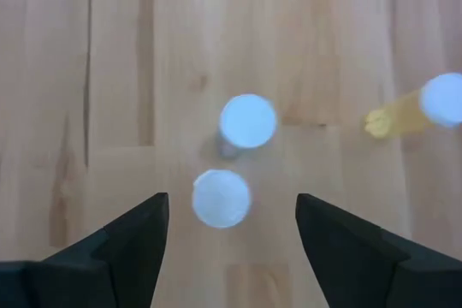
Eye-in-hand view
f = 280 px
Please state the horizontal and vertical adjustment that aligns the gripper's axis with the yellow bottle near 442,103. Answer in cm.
right 10.9 cm, up 3.3 cm
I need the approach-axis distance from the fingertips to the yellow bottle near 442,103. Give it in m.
0.044 m
